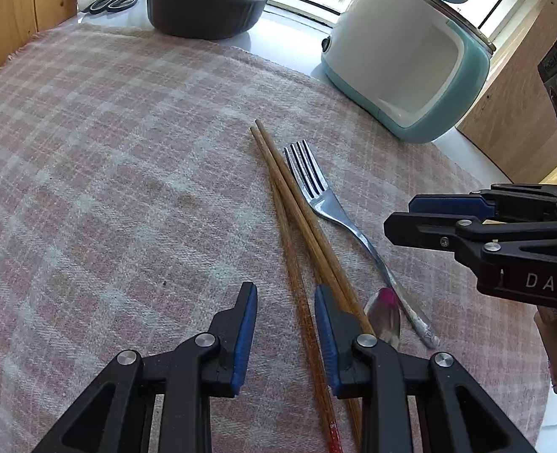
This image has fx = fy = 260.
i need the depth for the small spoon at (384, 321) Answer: about 13.7 cm
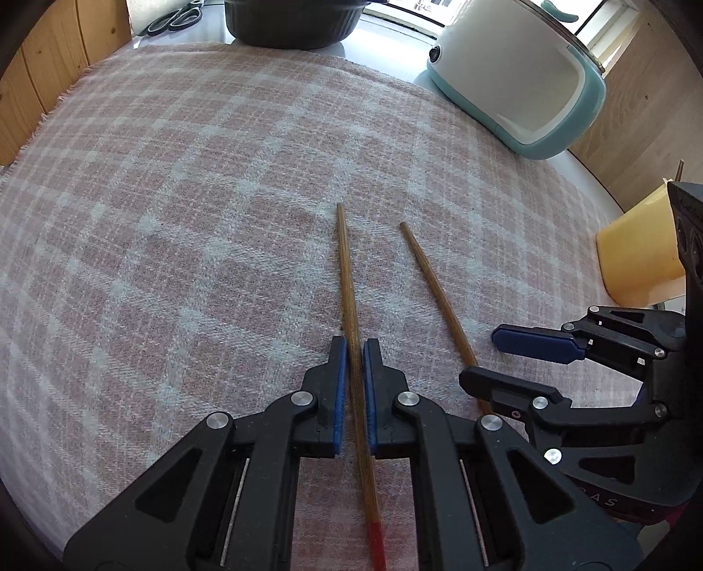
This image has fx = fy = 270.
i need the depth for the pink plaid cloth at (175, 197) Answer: about 12.7 cm
